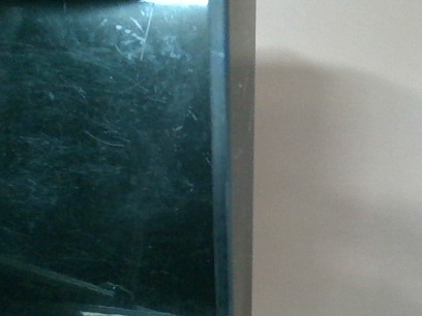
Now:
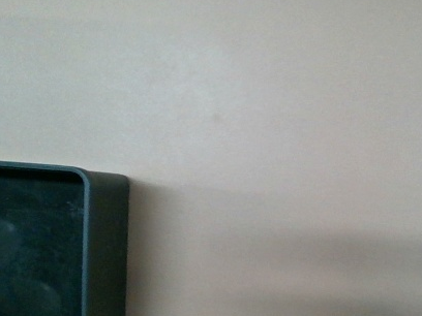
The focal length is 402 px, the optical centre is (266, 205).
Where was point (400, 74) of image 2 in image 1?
out of view
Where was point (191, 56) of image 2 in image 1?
out of view
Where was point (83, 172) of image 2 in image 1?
out of view
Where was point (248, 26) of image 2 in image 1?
out of view
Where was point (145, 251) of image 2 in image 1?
out of view
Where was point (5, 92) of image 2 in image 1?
out of view
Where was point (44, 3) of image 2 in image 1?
out of view
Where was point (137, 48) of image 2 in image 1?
out of view
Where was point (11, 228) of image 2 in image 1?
out of view
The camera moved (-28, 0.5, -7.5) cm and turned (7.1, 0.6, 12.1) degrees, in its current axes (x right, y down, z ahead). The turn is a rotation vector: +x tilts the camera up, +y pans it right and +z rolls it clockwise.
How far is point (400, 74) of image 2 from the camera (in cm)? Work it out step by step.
Match in image 1: out of view, so can't triangulate
Estimated depth ≈ 37.2 cm
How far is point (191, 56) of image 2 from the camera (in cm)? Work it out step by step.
Match in image 1: out of view, so can't triangulate
Estimated depth ≈ 38.0 cm
